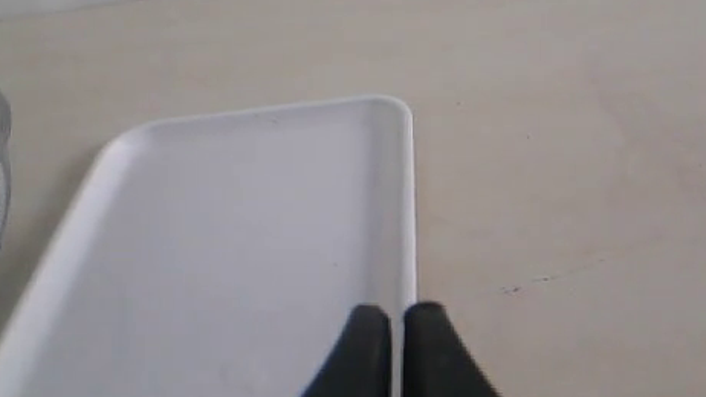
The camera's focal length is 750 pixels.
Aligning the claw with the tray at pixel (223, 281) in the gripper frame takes 8.8 cm left and 12.2 cm down.
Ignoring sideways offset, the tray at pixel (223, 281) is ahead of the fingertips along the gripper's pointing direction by 24.0 cm.
